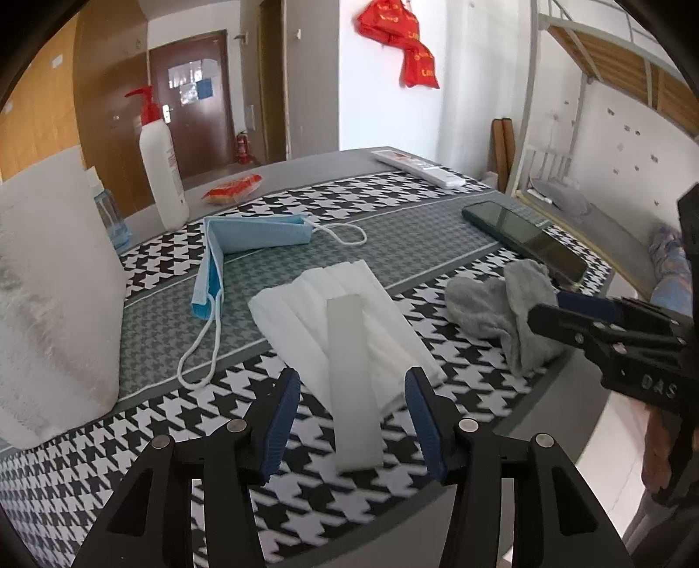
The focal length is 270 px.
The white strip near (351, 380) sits 6 in from the camera.
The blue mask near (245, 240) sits 9 in from the camera.
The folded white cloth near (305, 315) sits 7 in from the camera.
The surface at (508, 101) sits 57 in from the camera.
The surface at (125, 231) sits 11 in from the camera.
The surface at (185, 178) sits 111 in from the camera.
